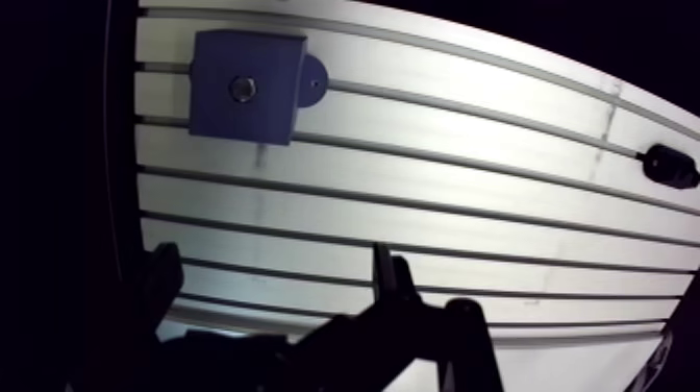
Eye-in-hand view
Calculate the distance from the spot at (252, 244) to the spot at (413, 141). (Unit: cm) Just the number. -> 18.6
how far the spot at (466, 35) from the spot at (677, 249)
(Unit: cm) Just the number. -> 45.5
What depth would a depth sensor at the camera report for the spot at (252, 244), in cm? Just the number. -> 39.3
